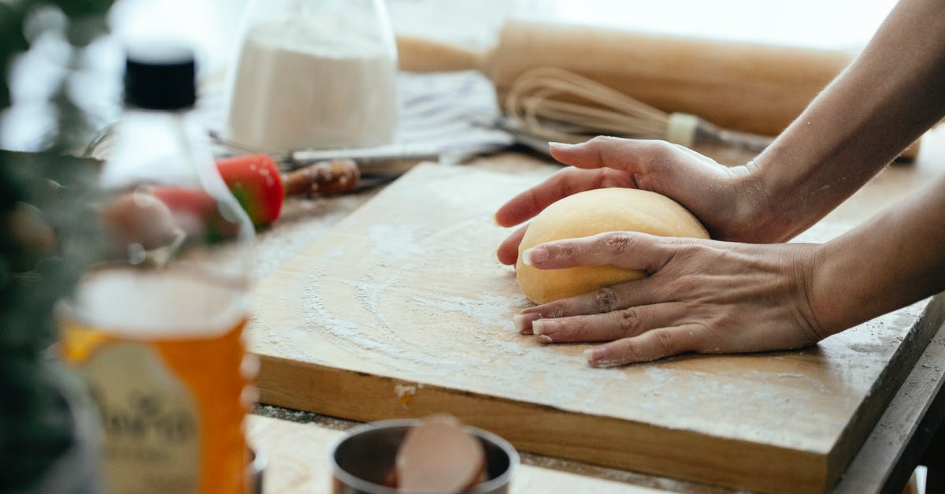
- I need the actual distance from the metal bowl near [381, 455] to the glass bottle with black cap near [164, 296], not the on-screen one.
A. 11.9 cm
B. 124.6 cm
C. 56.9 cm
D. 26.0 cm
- A
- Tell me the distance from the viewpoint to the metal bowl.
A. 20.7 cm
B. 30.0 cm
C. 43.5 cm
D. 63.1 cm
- D
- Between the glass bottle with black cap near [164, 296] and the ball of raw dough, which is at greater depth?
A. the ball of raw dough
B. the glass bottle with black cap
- A
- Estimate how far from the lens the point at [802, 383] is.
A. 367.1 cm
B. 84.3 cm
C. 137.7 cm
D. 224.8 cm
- B
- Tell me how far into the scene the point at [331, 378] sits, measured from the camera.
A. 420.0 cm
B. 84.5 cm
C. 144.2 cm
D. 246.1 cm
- B
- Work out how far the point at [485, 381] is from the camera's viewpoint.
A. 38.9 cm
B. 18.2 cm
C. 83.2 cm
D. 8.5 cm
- C
